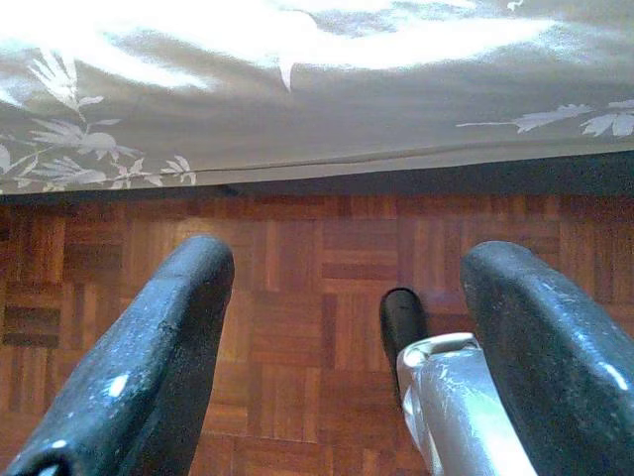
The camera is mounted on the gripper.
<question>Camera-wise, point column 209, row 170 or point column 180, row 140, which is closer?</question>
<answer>point column 180, row 140</answer>
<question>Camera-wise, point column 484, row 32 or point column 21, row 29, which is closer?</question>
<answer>point column 484, row 32</answer>
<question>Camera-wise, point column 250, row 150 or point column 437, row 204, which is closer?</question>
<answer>point column 250, row 150</answer>
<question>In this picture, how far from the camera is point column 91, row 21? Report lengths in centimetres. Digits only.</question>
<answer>29</answer>
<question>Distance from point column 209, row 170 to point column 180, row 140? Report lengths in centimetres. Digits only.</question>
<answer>6</answer>
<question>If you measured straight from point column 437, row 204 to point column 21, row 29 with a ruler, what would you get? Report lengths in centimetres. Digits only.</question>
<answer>56</answer>
